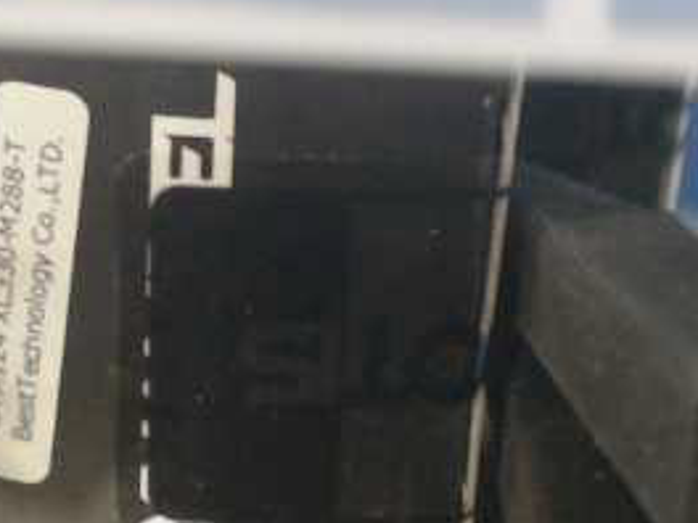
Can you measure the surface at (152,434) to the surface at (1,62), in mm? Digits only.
32

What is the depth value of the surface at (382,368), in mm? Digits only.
136

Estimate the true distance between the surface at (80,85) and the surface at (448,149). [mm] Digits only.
28

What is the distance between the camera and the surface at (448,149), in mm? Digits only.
132

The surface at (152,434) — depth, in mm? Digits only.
138

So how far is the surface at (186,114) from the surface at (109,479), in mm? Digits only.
31

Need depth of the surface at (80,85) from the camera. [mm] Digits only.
131

